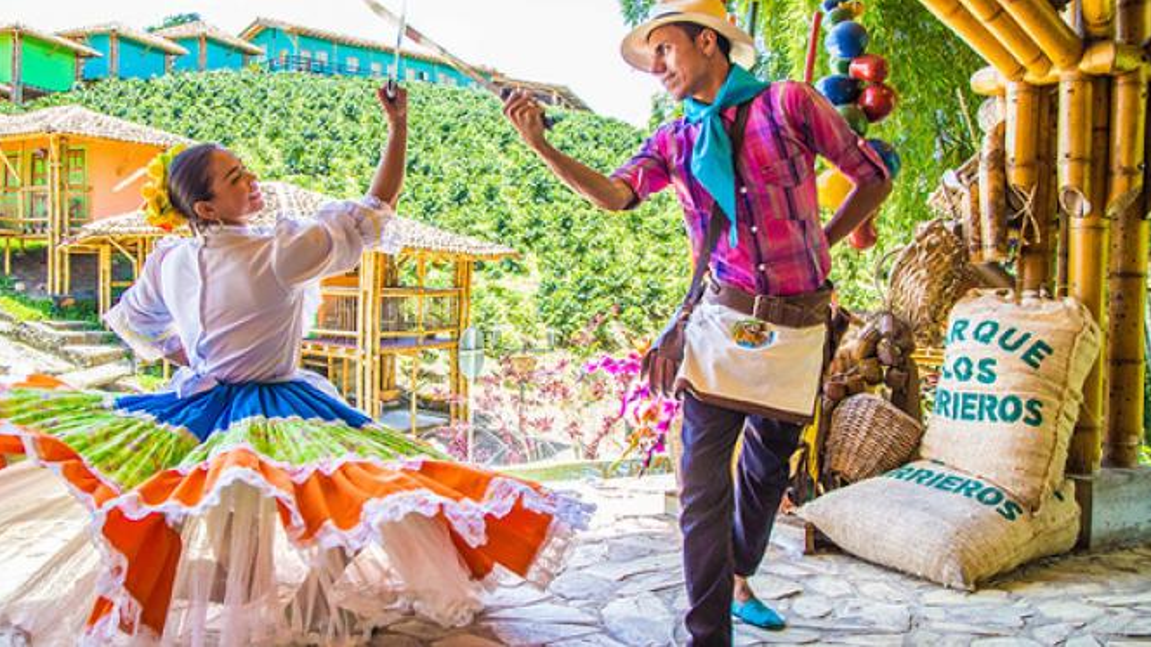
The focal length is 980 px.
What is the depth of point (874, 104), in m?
3.10
